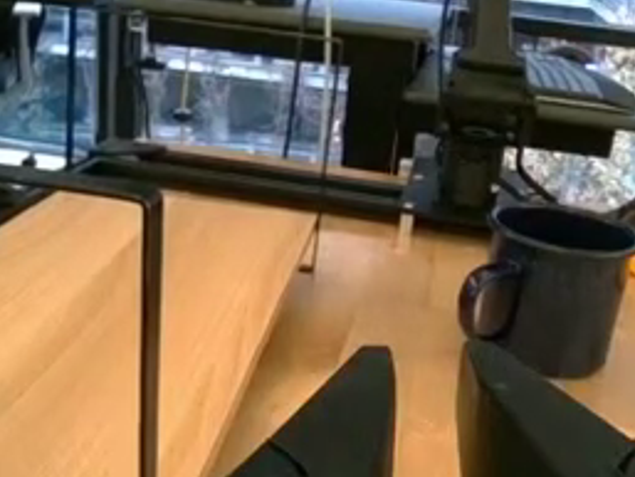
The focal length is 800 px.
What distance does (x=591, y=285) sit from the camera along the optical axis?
0.49 m

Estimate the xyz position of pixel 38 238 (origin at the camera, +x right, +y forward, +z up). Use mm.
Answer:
(-181, 528, 0)

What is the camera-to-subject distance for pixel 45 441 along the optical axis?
1.064 feet

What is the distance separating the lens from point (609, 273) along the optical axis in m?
0.50

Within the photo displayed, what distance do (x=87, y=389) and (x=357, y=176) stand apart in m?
0.56

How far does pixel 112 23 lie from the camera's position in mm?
1414

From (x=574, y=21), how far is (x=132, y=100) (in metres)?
2.47

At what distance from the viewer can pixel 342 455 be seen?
2.80 inches

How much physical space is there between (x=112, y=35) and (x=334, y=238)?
0.88 meters

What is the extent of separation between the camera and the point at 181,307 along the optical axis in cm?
45.3

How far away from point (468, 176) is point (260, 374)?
34.7 centimetres

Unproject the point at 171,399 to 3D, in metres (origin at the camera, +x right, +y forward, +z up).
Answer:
(-0.065, 0.361, -0.072)

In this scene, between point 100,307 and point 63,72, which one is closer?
point 100,307

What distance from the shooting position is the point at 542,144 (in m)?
1.10

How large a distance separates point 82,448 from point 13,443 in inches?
1.08

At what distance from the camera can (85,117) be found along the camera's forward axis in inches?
134.45

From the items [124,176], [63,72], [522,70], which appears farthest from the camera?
[63,72]

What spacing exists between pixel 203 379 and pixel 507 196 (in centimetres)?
46.6

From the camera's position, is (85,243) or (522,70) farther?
(522,70)

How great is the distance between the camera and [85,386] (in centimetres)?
36.7

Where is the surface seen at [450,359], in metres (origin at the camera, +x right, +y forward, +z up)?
(0.088, 0.521, -0.080)

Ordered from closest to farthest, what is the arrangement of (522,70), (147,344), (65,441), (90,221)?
(147,344), (65,441), (90,221), (522,70)

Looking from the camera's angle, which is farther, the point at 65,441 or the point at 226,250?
the point at 226,250
